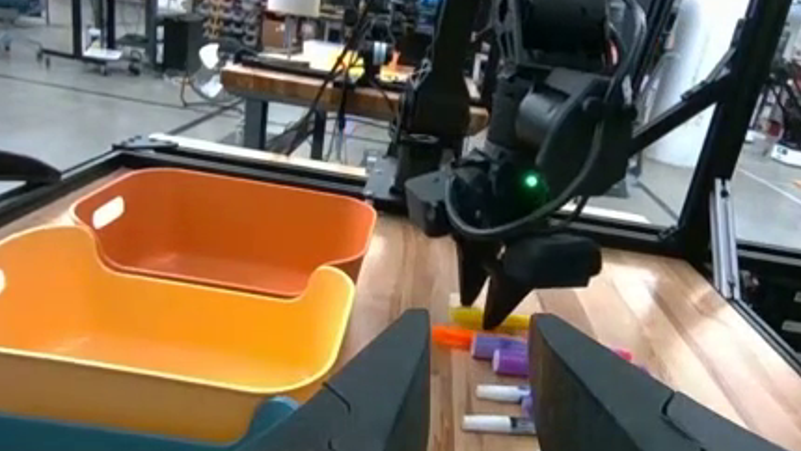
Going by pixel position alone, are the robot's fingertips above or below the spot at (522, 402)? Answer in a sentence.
The robot's fingertips appear above the spot at (522, 402) in the shot.
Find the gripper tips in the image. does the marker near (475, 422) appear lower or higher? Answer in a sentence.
In the image, the marker near (475, 422) appears lower than the gripper tips.
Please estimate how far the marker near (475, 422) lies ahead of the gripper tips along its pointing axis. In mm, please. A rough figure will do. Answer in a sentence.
Only counting the approach direction, the marker near (475, 422) is forward of the fingertip plane by 251 mm.
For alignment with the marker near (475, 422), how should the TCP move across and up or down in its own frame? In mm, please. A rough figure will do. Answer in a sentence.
To line the gripper up with the marker near (475, 422) in its own frame, it should move 15 mm right and 207 mm down.
